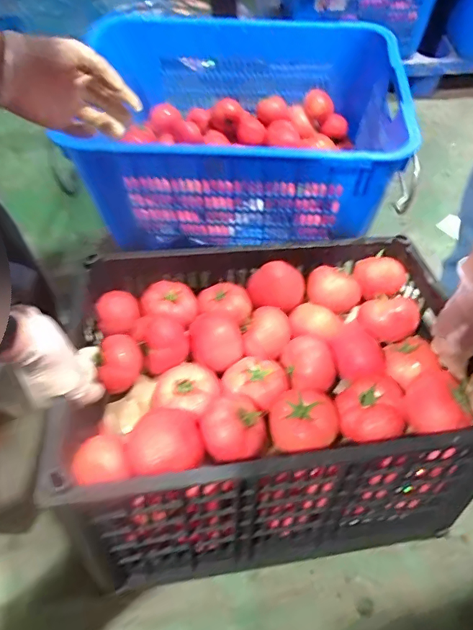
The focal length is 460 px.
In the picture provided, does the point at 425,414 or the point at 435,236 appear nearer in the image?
the point at 425,414

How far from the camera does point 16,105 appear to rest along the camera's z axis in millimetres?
481

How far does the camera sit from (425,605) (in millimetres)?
798

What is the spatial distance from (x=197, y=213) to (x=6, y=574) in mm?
719

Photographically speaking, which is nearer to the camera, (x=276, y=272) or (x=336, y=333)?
(x=336, y=333)

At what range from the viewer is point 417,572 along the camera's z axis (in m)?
0.819

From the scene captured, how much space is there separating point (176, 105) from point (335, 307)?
65.9cm

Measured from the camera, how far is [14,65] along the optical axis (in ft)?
1.457

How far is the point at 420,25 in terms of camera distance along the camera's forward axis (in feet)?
3.946

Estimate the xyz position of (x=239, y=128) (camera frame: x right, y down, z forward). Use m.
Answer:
(0.006, -0.409, 0.986)

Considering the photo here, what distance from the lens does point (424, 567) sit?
82.4cm

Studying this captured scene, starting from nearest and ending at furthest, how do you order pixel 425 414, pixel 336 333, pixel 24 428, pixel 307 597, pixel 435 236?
pixel 425 414 → pixel 336 333 → pixel 307 597 → pixel 24 428 → pixel 435 236

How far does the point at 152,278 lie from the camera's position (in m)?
0.707

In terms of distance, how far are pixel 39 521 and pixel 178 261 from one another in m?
0.564

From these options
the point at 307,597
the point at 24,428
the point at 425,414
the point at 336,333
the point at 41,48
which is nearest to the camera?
the point at 41,48

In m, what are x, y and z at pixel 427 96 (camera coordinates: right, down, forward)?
(0.510, -0.584, 1.176)

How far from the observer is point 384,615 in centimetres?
79.2

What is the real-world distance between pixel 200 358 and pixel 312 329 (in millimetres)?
161

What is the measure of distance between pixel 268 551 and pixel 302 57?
0.990m

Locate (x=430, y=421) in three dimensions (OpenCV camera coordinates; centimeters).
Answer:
(22.1, 12.1, 52.3)

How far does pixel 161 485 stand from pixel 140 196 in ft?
1.946

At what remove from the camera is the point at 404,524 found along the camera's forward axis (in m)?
0.689
